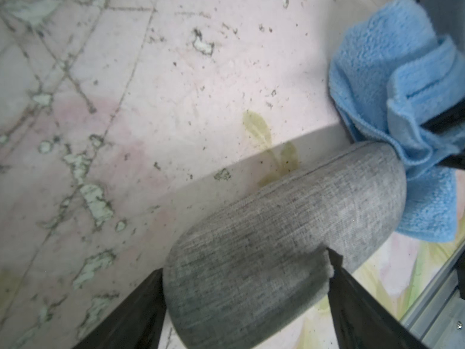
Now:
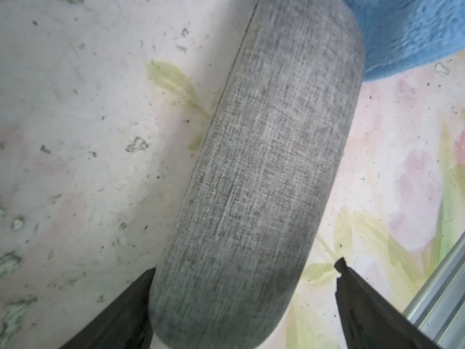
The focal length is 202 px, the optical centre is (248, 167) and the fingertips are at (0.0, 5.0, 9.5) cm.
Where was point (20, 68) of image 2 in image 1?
[155, 96]
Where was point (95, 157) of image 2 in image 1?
[191, 179]
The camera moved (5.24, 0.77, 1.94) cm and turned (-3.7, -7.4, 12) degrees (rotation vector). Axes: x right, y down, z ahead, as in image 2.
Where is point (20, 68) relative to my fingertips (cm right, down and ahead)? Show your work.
In image 1: (155, 96)
Lens distortion: small
Without the rotation = (155, 96) rotated by (3.7, 7.4, -12) degrees = (170, 103)
Disparity in x = 170 − 20 = 150 px
Pixels from centre = 170 − 248 = -78 px
Depth = (focal length × move right − pixels from centre × move ahead) ÷ disparity = (202 × 5.24 − (-78) × 1.94) ÷ 150 = (1058.48 − (-151.32)) ÷ 150 = 1209.8 ÷ 150 = 8.1 cm
Right of the camera ≈ -9.2 cm
Down from the camera ≈ -3.7 cm
Offset = (right, down, depth) − fingertips = (-9.2, -3.7, 8.1) − (0.0, 5.0, 9.5) = (-9.2, -8.7, -1.4) cm
Between the fingers? no
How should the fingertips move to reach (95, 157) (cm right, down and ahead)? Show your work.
In image 1: (191, 179)
Lens distortion: small
Without the rotation = (191, 179) rotated by (3.7, 7.4, -12) degrees = (221, 174)
Disparity in x = 221 − 95 = 126 px
Pixels from centre = 221 − 248 = -27 px
Depth = (focal length × move right − pixels from centre × move ahead) ÷ disparity = (202 × 5.24 − (-27) × 1.94) ÷ 126 = (1058.48 − (-52.38)) ÷ 126 = 1110.86 ÷ 126 = 8.8 cm
Right of the camera = (x − centre x) × depth ÷ focal length = (95 − 248) × 8.8 ÷ 202 = -6.7 cm
Down from the camera = (y − centre y) × depth ÷ focal length = (157 − 167) × 8.8 ÷ 202 = -0.4 cm
Offset = (right, down, depth) − fingertips = (-6.7, -0.4, 8.8) − (0.0, 5.0, 9.5) = (-6.7, -5.4, -0.7) cm
Between the fingers? no
